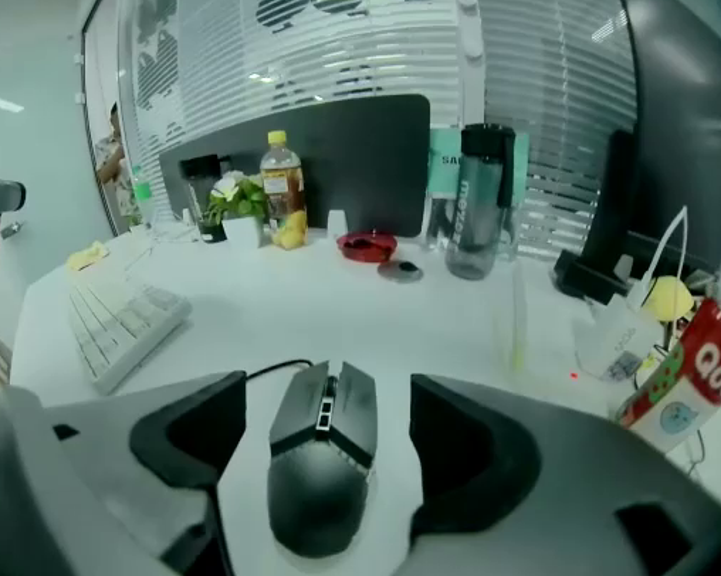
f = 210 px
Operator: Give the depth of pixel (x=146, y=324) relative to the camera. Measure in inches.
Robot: The estimated depth of pixel (x=146, y=324) from the camera is 6.3 in.
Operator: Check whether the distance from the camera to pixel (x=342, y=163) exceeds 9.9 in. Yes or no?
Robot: yes
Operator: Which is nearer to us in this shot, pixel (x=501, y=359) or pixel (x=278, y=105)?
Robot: Comparing how far pixel (x=501, y=359) and pixel (x=278, y=105) are from the camera, the nearer is pixel (x=501, y=359).
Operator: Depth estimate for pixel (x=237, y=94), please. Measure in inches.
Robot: In this image, the depth of pixel (x=237, y=94) is roughly 13.8 in.
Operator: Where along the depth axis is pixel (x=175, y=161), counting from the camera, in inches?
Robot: In camera coordinates, pixel (x=175, y=161) has a depth of 16.6 in.
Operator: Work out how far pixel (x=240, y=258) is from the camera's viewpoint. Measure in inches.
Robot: From the viewpoint of this photo, pixel (x=240, y=258) is 13.7 in away.
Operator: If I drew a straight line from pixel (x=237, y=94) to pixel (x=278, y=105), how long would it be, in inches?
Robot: Straight-line distance, pixel (x=237, y=94) to pixel (x=278, y=105): 5.6 in.
